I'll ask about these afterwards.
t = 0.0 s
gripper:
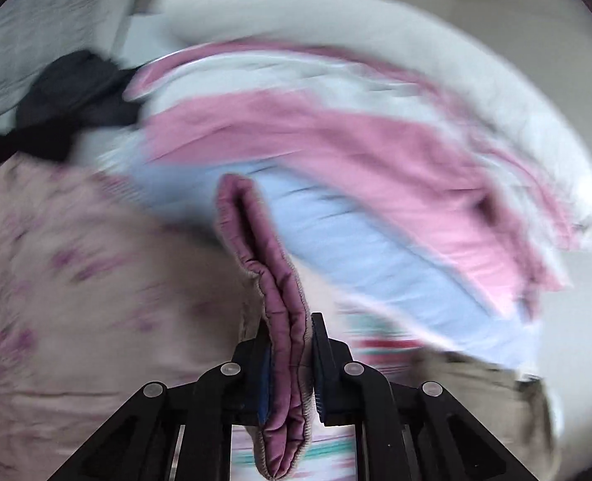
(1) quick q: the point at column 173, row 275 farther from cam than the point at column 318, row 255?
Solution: no
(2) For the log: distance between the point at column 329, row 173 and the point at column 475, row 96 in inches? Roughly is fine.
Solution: 8 inches
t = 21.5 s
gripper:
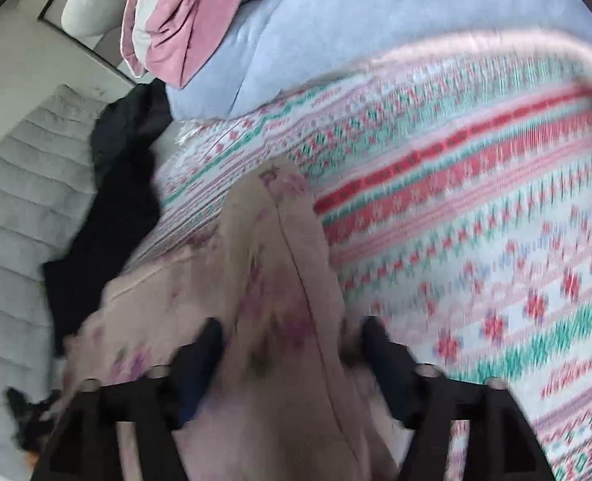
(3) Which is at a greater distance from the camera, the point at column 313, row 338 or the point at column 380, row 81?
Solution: the point at column 380, row 81
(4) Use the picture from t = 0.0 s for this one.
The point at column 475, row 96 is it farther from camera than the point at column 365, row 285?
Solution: no
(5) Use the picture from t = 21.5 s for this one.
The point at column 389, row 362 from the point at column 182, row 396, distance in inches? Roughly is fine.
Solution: 3 inches
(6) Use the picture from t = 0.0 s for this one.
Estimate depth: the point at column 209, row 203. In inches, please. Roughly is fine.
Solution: 14 inches
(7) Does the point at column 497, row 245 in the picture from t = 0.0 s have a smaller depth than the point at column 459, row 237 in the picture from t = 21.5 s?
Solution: no
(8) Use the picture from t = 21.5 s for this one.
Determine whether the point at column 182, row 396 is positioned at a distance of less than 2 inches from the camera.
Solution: no
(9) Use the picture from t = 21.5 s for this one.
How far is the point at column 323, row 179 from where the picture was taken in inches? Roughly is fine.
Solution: 8 inches
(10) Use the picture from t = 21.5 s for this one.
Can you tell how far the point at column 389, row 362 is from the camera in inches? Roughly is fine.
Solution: 3 inches
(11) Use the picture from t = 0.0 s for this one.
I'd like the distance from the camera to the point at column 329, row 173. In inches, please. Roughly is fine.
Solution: 12 inches
